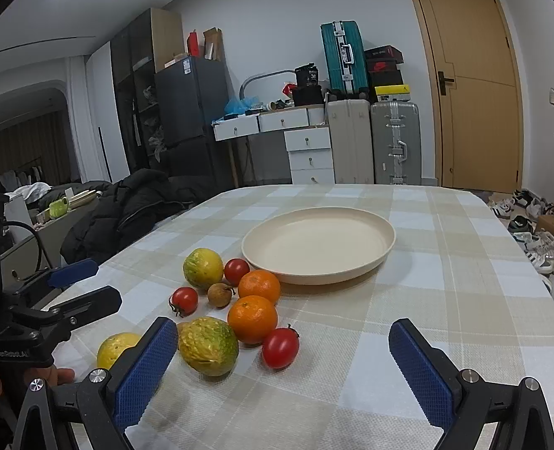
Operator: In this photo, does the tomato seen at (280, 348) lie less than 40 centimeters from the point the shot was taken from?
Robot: Yes.
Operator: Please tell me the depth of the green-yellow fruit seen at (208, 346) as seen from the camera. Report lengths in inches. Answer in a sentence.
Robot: The range from the camera to the green-yellow fruit seen at (208, 346) is 6.1 inches.
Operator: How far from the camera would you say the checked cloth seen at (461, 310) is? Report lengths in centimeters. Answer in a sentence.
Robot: In this image, the depth of the checked cloth seen at (461, 310) is roughly 18.8 centimeters.
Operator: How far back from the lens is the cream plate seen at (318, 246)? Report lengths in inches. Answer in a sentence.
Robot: The cream plate seen at (318, 246) is at a depth of 13.7 inches.
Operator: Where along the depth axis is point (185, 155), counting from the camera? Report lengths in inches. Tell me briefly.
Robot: The distance between the lens and point (185, 155) is 93.1 inches.
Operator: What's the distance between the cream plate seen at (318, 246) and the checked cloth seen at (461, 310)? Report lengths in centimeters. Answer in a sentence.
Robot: Between the cream plate seen at (318, 246) and the checked cloth seen at (461, 310), the distance is 20.5 centimeters.
